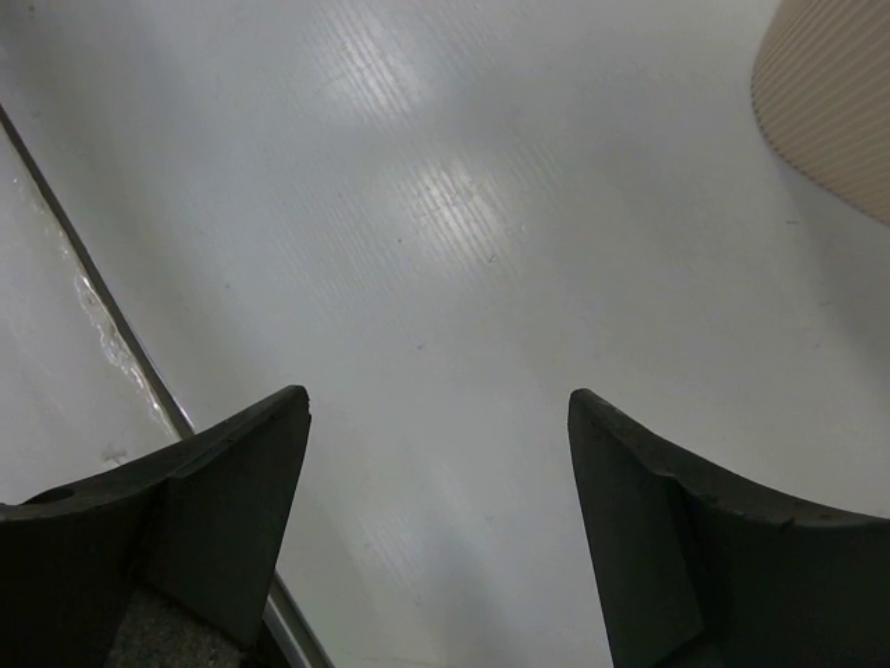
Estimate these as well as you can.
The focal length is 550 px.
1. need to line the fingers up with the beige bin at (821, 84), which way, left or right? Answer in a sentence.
To center on the beige bin at (821, 84), the arm must translate right.
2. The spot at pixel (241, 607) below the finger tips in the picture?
Yes.
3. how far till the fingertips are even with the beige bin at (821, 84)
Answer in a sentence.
In the pointing direction, the distance still to close between the jaws and the beige bin at (821, 84) is 15.1 cm.
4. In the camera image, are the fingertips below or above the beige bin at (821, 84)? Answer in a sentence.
The fingertips appear below the beige bin at (821, 84) in the camera image.
